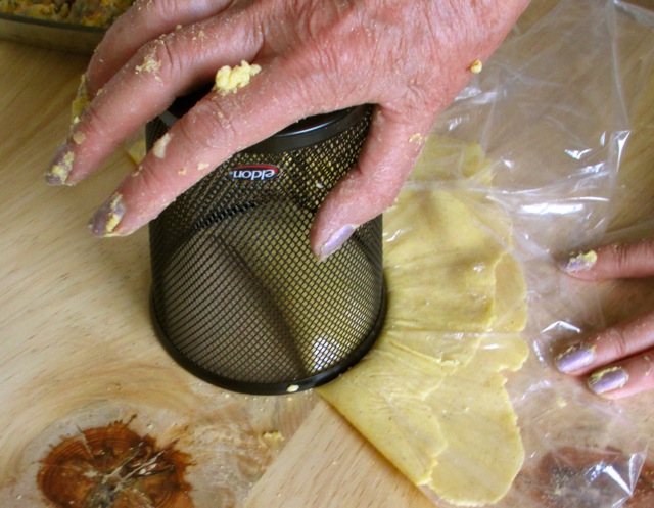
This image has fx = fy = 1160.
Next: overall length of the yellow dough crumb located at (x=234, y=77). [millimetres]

About 15 mm.

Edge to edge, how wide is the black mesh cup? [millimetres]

About 85 mm.

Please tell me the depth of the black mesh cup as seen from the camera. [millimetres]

About 421 mm.

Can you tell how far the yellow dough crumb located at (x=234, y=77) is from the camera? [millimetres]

About 339 mm.

